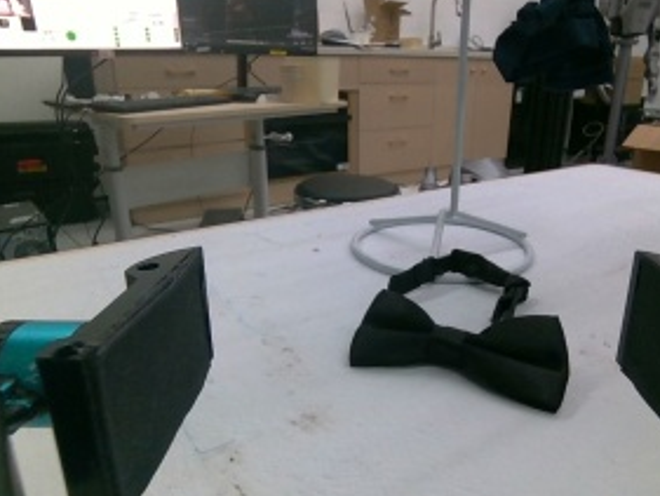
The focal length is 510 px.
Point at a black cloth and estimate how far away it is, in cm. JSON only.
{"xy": [553, 45], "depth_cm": 29.7}
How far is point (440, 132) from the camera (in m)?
3.30
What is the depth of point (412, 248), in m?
0.40
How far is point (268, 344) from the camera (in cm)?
26.1
